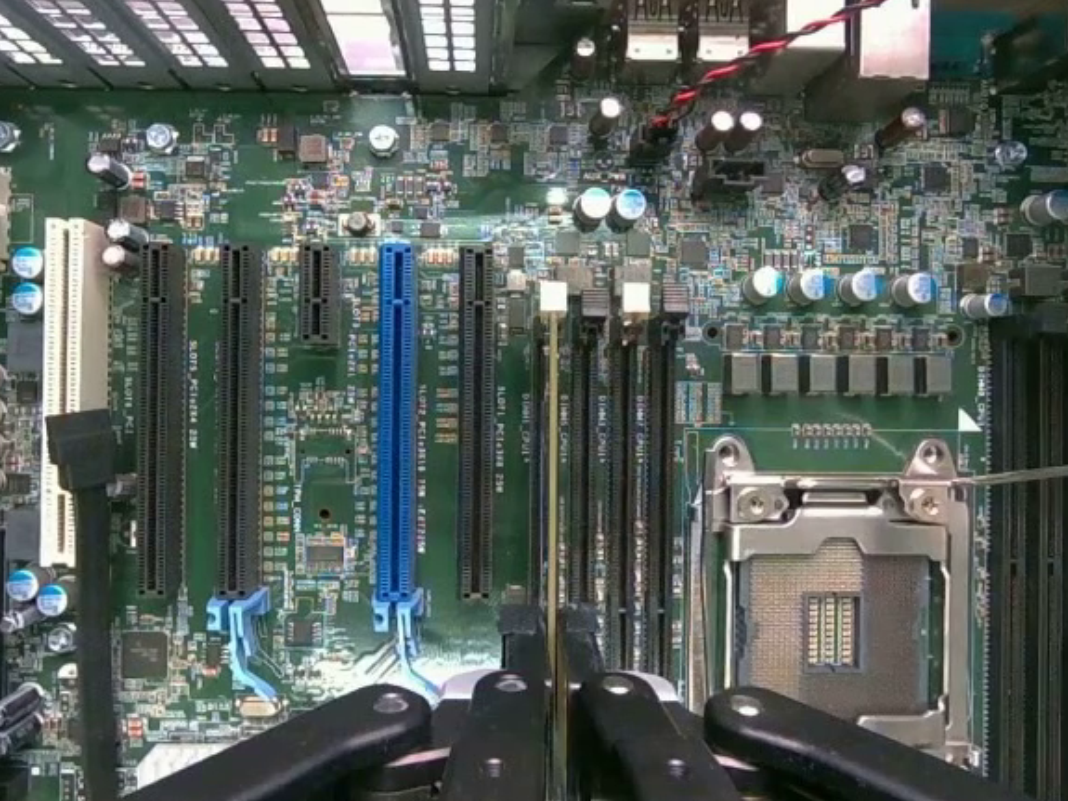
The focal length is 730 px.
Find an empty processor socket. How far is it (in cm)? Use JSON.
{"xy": [829, 610], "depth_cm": 19.4}
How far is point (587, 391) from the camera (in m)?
0.193
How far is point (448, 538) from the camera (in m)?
0.194
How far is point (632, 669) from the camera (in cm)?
19.2
